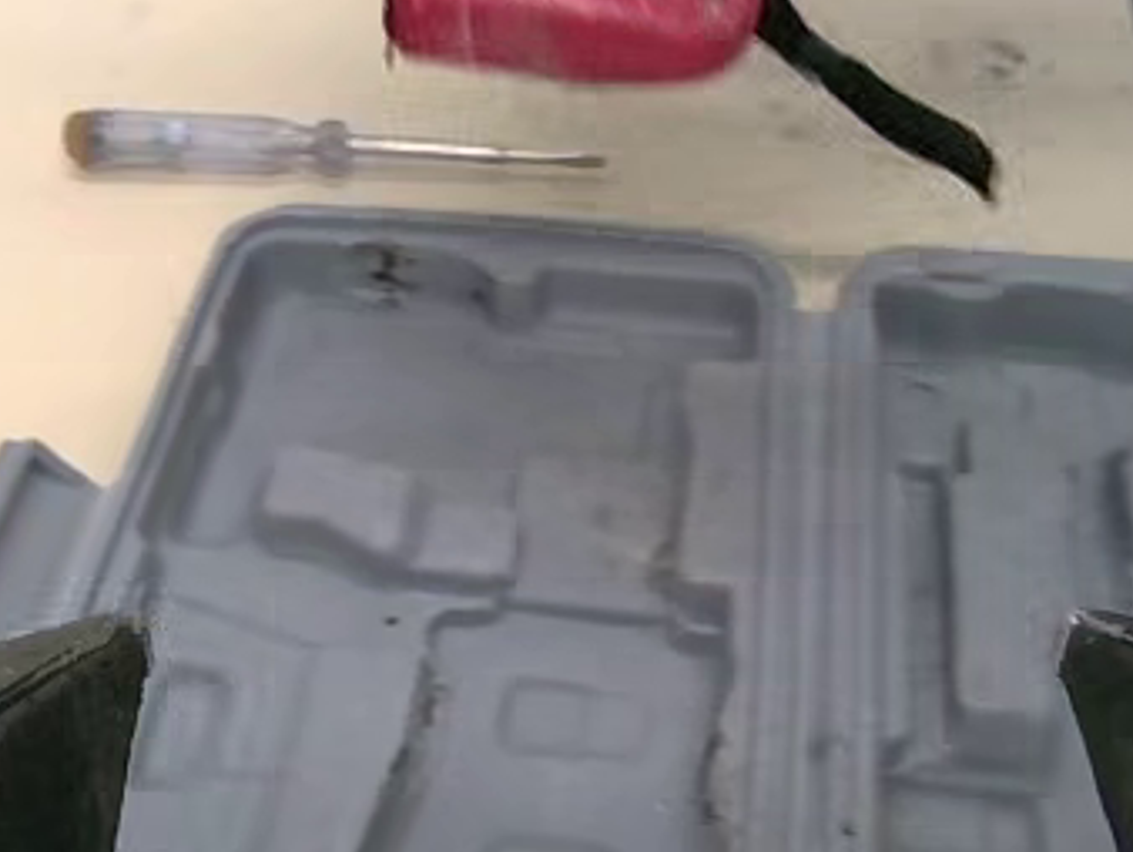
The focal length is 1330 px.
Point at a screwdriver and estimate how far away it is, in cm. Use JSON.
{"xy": [105, 139], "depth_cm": 32.0}
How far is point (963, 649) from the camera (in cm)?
21.0
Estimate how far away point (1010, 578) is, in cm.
21.7
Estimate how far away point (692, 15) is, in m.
0.192
